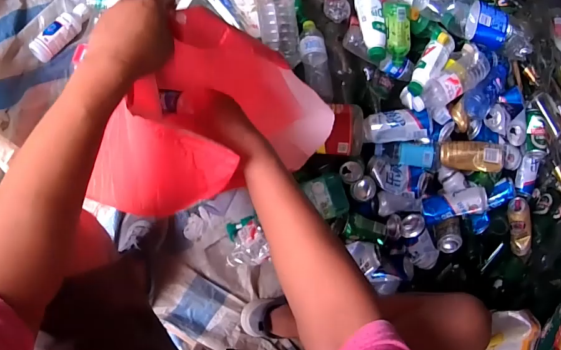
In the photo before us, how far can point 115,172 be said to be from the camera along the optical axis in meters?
0.615

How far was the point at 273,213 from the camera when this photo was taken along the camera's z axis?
1.420 feet

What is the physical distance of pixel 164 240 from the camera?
841 mm

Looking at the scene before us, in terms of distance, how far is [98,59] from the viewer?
1.008 feet

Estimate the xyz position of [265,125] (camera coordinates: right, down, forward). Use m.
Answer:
(-0.025, -0.087, 0.670)

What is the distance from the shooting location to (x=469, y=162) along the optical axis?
846mm

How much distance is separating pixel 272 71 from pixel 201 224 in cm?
42.3

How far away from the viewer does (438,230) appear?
0.859 metres

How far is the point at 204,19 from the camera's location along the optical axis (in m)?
0.401

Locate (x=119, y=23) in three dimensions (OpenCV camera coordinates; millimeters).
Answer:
(-149, -151, 330)

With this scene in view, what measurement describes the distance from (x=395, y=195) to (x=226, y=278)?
1.445 ft

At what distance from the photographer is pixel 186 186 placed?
17.80 inches

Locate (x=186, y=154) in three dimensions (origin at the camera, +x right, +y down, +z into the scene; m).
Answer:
(-0.107, -0.023, 0.430)

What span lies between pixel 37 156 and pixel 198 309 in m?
0.650

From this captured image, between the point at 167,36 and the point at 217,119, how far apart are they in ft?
0.441

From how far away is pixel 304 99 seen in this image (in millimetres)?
607

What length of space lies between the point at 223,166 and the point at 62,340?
269 mm
